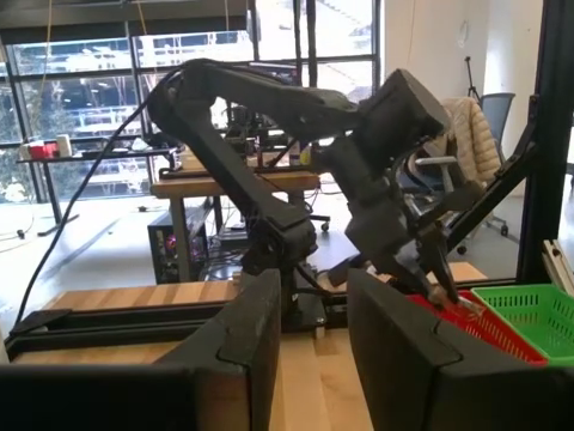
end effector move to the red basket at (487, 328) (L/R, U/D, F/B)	23.1cm to the right; 22.2cm down; 28.9cm forward
